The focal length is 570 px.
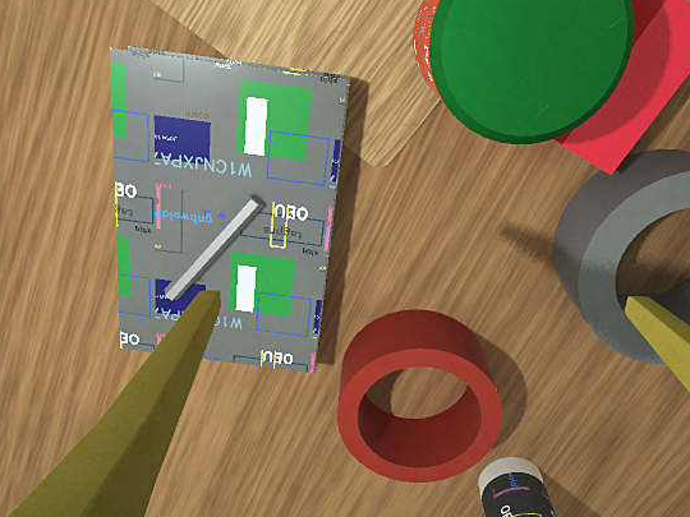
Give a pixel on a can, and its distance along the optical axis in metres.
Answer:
(525, 38), 0.202 metres

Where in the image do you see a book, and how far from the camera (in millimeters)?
[203, 175], 317 millimeters

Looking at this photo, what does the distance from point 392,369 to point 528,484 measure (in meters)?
0.145

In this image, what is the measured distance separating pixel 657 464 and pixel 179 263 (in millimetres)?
365

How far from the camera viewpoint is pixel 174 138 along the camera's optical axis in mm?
310

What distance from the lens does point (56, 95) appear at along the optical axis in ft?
1.082

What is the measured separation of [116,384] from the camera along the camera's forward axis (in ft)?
1.339

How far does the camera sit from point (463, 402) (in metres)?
0.390

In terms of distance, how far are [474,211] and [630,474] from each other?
0.240m

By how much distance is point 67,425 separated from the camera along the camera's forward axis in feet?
1.393

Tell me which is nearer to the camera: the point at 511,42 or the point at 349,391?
the point at 511,42

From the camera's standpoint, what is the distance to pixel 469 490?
43.0 centimetres

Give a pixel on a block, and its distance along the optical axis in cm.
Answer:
(645, 78), 27.0 cm

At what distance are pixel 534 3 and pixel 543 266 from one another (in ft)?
0.637

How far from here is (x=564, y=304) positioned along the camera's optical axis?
1.200 feet

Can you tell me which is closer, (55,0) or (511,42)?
(511,42)

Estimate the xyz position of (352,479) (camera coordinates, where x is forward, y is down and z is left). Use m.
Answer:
(0.431, 0.167, -0.005)

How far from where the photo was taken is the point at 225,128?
1.004ft

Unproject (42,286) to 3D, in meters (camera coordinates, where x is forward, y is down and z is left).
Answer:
(0.380, 0.019, 0.200)
